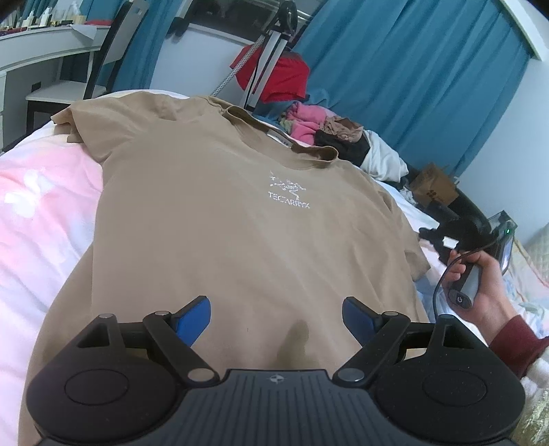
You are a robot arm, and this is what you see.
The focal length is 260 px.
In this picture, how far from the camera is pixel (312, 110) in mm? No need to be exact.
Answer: Roughly 1224 millimeters from the viewpoint.
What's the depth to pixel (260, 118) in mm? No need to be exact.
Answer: About 1221 millimeters.
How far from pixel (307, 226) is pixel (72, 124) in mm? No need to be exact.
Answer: roughly 328 millimeters
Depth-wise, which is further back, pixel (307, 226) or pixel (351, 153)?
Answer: Pixel (351, 153) lies farther out.
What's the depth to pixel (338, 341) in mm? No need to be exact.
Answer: It's roughly 205 millimeters from the lens.
